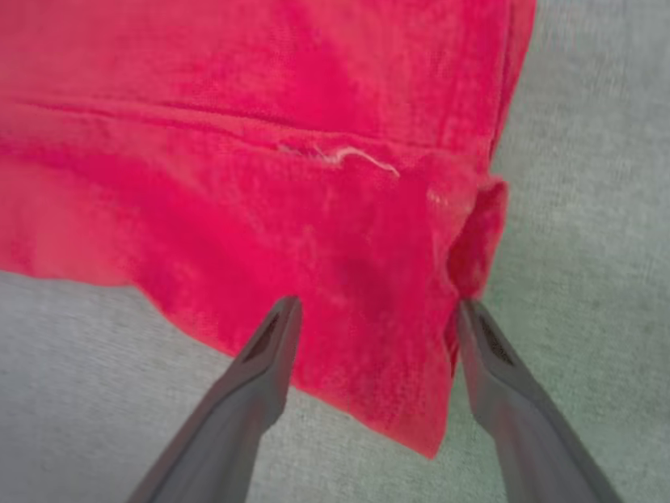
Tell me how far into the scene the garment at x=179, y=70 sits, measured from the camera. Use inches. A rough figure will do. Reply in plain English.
The garment at x=179, y=70 lies at roughly 6 in from the camera.

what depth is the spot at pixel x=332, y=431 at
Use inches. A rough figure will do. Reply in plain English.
The depth of the spot at pixel x=332, y=431 is 6 in.

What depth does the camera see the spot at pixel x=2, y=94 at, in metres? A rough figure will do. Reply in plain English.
The distance from the camera to the spot at pixel x=2, y=94 is 0.16 m.

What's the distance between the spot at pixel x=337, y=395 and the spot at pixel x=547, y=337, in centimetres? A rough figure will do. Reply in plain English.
Measured point to point, the spot at pixel x=337, y=395 and the spot at pixel x=547, y=337 are 8 cm apart.

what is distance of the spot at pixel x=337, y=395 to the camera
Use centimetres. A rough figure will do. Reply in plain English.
The estimated depth of the spot at pixel x=337, y=395 from the camera is 14 cm.

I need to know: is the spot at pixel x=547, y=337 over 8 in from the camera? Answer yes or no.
No.

